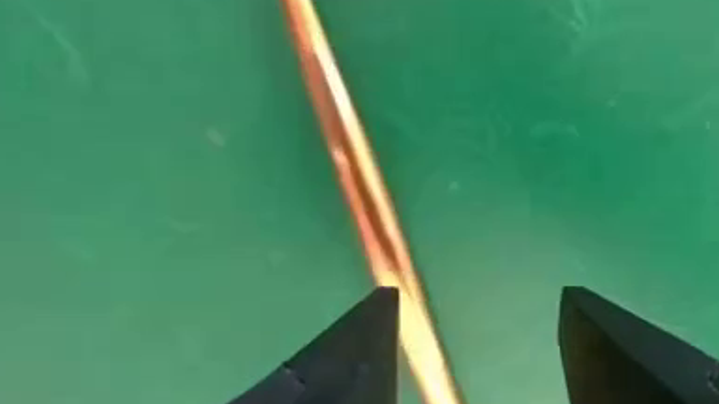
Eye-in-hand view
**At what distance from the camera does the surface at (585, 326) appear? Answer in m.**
Maybe 0.090 m.

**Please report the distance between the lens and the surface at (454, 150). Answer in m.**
Looks like 0.133 m.

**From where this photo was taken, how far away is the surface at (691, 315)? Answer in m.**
It's 0.132 m away.

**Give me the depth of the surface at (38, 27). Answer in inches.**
5.6 in from the camera.

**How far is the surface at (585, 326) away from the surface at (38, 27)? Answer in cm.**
Close to 13.0 cm.

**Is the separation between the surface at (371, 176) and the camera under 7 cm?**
no

